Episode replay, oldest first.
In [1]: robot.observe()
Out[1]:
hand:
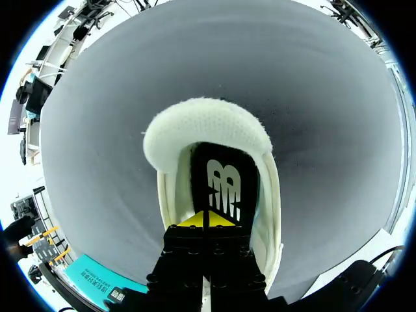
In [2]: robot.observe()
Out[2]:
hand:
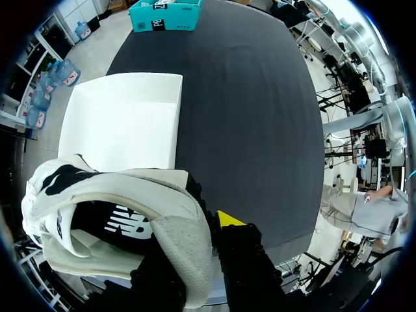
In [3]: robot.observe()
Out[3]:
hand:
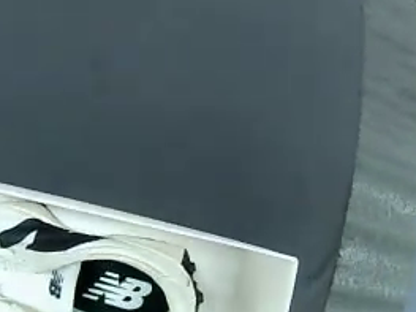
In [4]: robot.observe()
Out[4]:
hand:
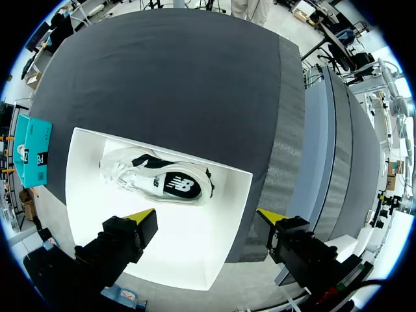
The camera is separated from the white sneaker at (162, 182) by 9.9 inches.
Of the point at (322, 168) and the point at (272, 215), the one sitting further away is the point at (322, 168).
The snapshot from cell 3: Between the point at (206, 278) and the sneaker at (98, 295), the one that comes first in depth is the sneaker at (98, 295).
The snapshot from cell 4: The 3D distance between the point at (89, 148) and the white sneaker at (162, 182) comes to 9.0 inches.
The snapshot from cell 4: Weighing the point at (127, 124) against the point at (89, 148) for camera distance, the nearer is the point at (89, 148).
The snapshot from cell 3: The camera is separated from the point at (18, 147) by 12.9 inches.
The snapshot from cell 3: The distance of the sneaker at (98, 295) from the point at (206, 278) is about 4.4 inches.
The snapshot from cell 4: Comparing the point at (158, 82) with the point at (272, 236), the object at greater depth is the point at (158, 82).
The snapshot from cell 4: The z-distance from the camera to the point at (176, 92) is 13.5 inches.
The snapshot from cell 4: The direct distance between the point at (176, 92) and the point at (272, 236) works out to 15.0 inches.
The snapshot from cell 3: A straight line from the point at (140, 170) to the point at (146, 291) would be 4.9 inches long.
